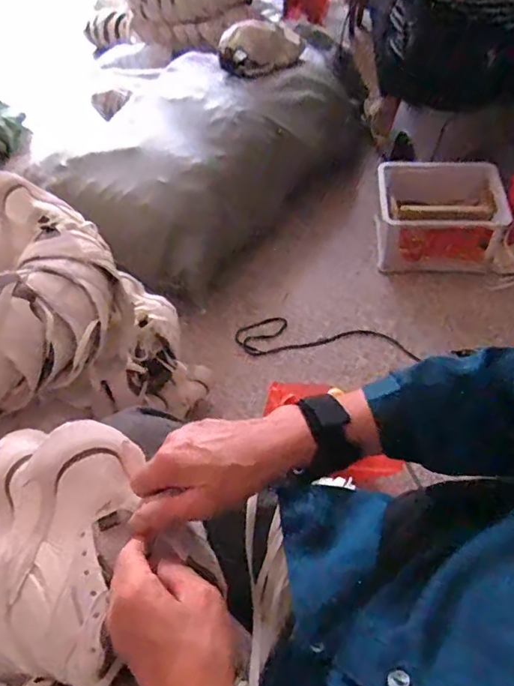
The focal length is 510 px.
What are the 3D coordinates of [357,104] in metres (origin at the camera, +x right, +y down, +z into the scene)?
(0.291, -0.676, 1.536)

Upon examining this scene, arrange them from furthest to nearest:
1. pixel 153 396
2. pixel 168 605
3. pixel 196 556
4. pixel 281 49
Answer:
pixel 281 49 > pixel 153 396 > pixel 196 556 > pixel 168 605

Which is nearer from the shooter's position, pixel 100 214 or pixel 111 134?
pixel 100 214

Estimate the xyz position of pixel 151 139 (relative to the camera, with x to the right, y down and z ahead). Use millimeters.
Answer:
(-222, -428, 1159)

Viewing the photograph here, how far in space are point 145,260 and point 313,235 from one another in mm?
422

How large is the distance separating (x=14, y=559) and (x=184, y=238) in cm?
88.1

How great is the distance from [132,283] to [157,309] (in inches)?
2.26

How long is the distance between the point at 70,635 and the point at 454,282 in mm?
1124

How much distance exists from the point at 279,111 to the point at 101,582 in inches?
46.76

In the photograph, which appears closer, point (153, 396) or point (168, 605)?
point (168, 605)

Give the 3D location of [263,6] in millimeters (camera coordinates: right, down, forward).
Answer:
(33, -1378, 2275)

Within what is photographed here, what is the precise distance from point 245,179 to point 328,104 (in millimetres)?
362

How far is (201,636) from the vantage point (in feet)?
0.947

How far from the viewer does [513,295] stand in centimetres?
121.3

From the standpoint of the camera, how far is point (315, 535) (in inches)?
17.39

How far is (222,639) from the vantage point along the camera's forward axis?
11.45 inches

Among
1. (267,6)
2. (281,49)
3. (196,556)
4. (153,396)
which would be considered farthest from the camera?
(267,6)

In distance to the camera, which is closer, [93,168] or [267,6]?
[93,168]

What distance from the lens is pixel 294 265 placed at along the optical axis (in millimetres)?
1260

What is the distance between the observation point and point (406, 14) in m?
1.263

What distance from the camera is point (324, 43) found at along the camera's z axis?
1502mm

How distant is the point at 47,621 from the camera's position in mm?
352

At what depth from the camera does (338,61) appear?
1.506 metres
